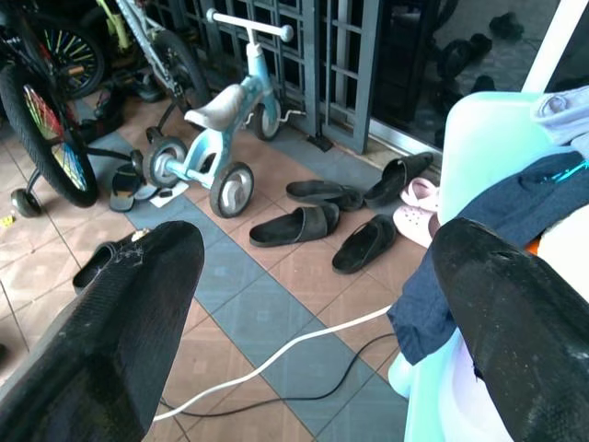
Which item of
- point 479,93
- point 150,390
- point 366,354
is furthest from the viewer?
point 366,354

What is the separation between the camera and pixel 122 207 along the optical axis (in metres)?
1.20

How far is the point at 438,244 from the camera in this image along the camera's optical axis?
0.321ft

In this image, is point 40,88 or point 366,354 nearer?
point 366,354

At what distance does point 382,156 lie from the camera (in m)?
1.29

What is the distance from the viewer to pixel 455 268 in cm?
9.0

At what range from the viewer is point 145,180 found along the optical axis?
1250mm

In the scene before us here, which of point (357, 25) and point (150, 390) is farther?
point (357, 25)

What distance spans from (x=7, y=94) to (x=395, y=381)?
1.18 metres

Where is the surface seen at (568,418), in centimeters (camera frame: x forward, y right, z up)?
(6.2, 4.5, -3.3)

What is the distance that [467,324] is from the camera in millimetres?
85

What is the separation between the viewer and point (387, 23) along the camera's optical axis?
107.5 centimetres

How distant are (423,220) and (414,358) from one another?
74.3 cm

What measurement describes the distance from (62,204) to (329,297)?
3.114 feet

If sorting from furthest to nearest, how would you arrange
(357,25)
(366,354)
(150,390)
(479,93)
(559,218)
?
(357,25), (366,354), (479,93), (559,218), (150,390)

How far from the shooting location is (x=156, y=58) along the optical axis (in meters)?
1.32

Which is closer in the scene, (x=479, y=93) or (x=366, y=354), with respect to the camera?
(x=479, y=93)

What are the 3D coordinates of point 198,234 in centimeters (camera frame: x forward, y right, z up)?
(9.7, -2.6, -0.4)

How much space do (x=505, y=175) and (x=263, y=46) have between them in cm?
110.9

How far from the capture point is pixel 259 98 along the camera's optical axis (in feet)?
4.09

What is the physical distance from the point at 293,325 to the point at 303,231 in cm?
26.5

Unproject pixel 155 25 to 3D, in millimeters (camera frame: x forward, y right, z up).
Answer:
(1325, -506, 703)

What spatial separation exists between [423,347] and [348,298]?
634 mm
